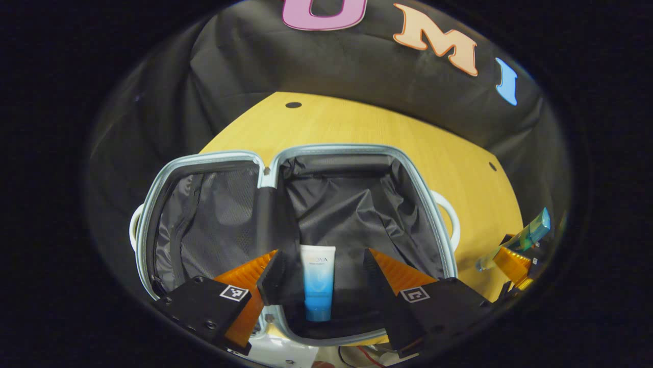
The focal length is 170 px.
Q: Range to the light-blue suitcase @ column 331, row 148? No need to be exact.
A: Around 26 cm.
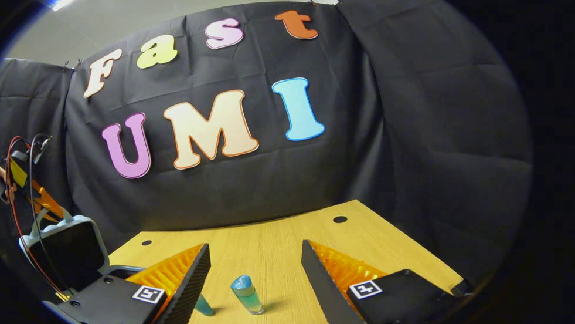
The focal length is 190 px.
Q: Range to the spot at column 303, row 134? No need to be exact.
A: Around 79 cm.
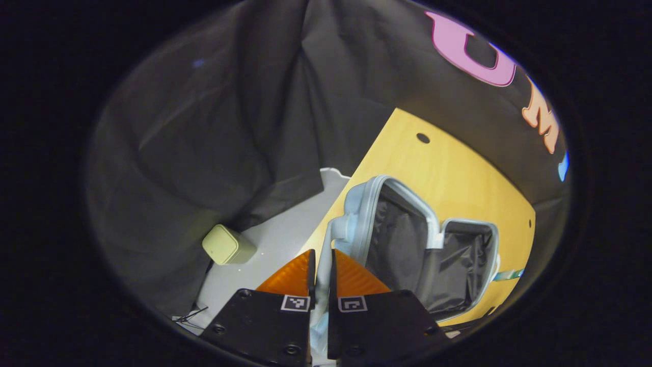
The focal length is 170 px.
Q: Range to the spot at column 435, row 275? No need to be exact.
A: Around 22 cm.
